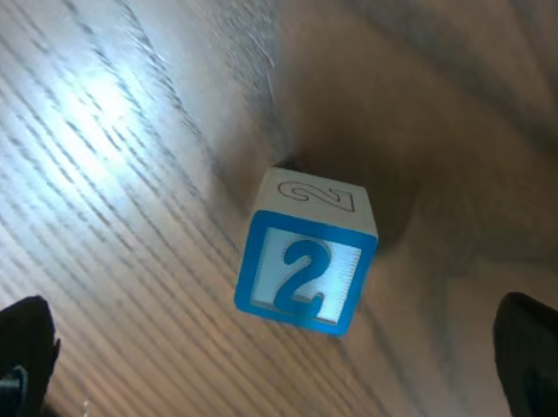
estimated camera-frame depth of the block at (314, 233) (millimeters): 104
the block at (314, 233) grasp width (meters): 0.029
